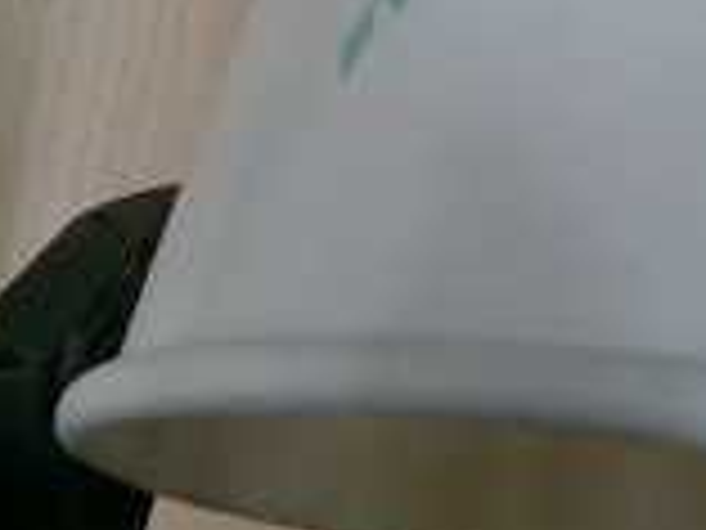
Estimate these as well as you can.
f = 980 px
Depth-wise, which is further back, the surface at [6, 276] or the surface at [528, 42]? The surface at [6, 276].
What's the distance from my viewpoint to the surface at [361, 249]? 2.1 inches.
Range to the surface at [114, 262]? 3.2 inches.
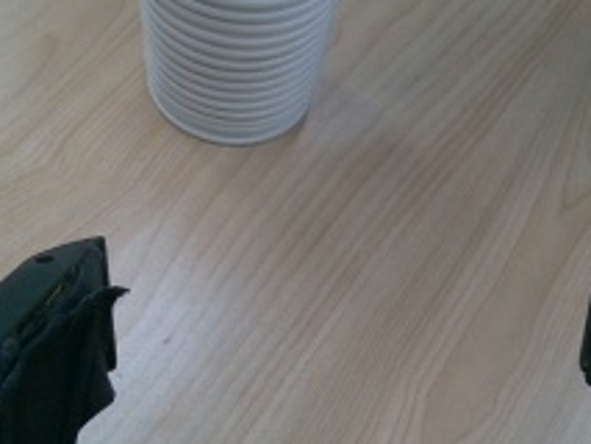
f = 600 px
Depth-wise, which is further back, the surface at [184, 134] or the surface at [240, 326]? The surface at [184, 134].
What's the distance from my viewpoint to the surface at [223, 51]? 8.1 inches.
Range to the surface at [575, 4]? 12.8 inches.
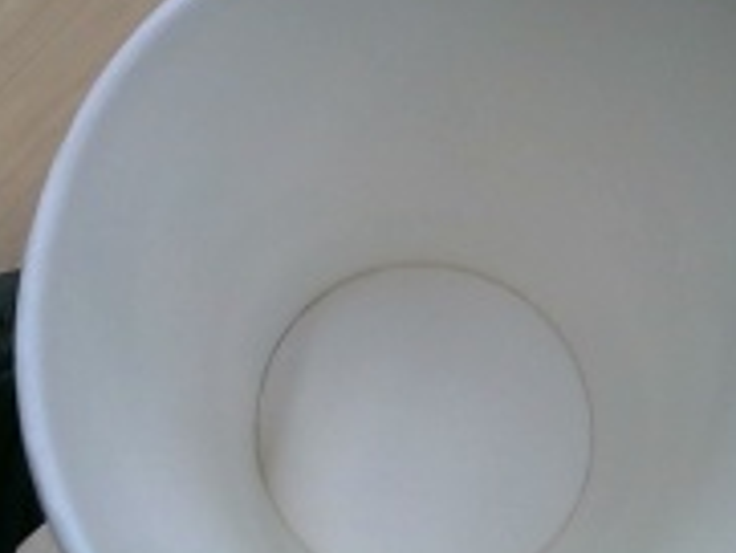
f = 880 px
Depth-wise, which is further back, the surface at [42, 176] or the surface at [233, 225]? The surface at [42, 176].
What's the distance from my viewpoint to the surface at [489, 26]? 3.2 inches.
Range to the surface at [591, 445]? 4.2 inches.
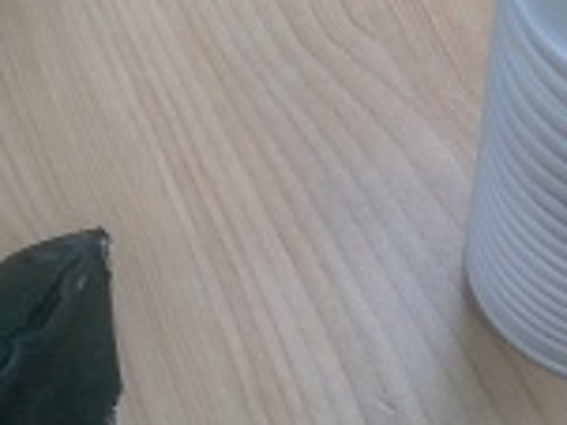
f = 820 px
Depth-wise, which is further back, the surface at [73, 182] or the surface at [294, 310]? The surface at [73, 182].
What's the distance from my viewpoint to the surface at [508, 159]? 6.1 inches.
Range to the surface at [125, 400]? 7.9 inches.
